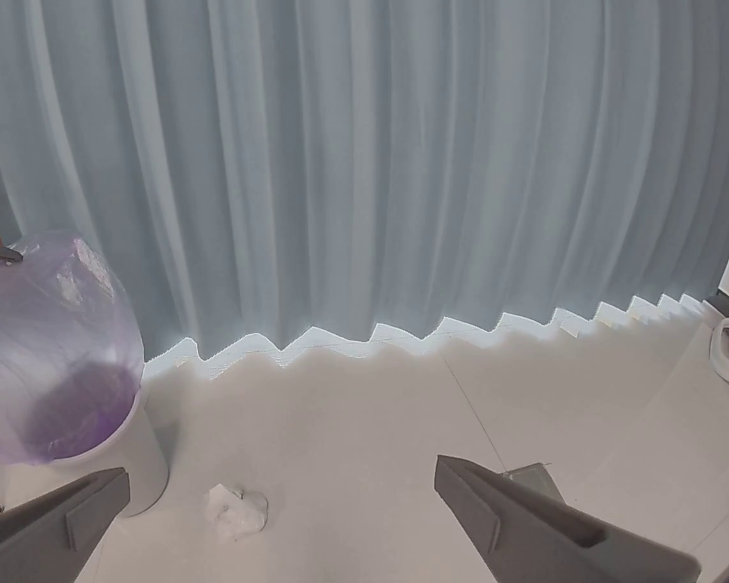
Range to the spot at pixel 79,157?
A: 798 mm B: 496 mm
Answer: B
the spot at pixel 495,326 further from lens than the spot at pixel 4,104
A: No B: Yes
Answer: B
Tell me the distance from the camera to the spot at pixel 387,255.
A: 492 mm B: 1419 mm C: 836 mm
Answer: C
